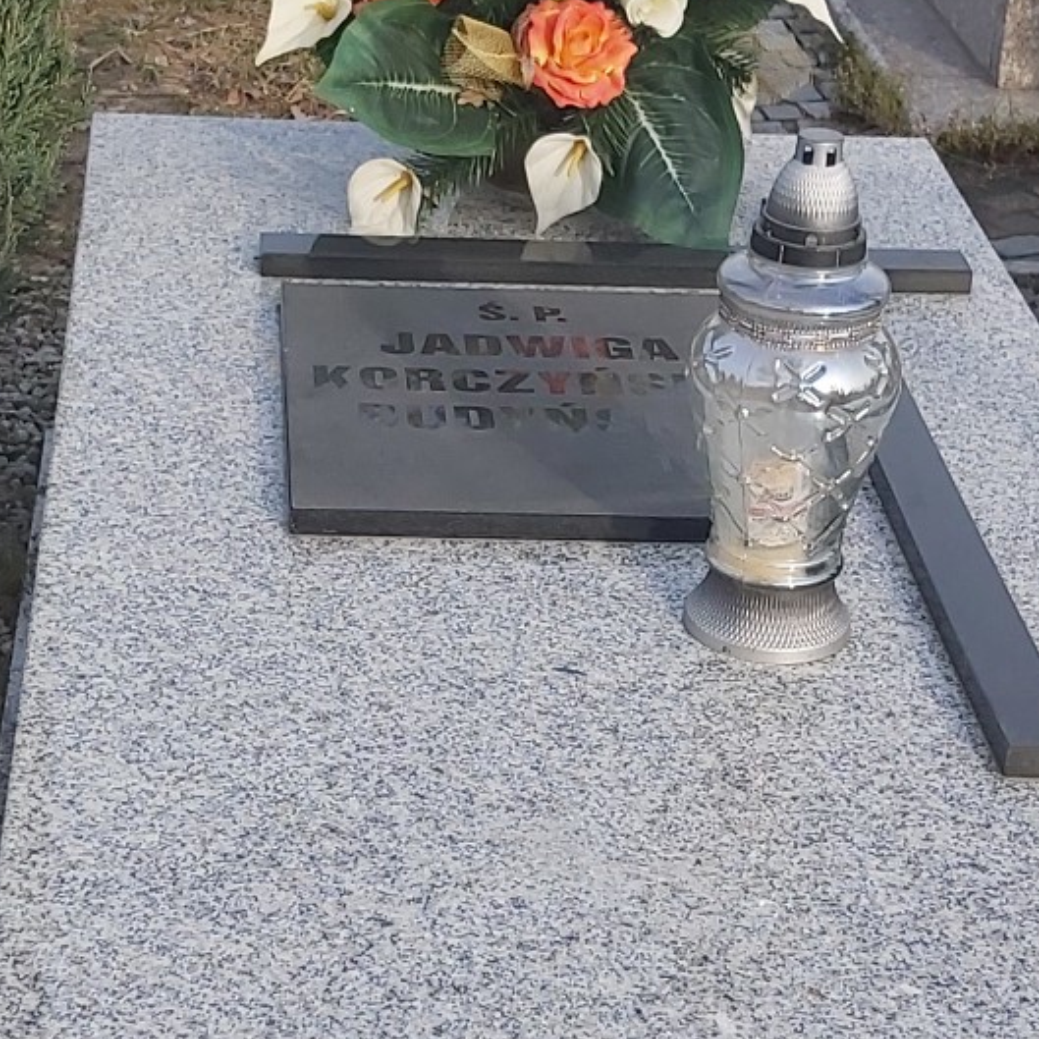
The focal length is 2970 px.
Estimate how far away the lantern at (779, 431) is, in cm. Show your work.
Endpoints: (807, 138), (786, 665)
Physical span: about 37.9 cm
Span in the image = sqrt((807 - 786)^2 + (665 - 138)^2) = 527 px
Depth = focal length * physical span / span in the image = 2970 * 37.9 / 527 = 213.6 cm
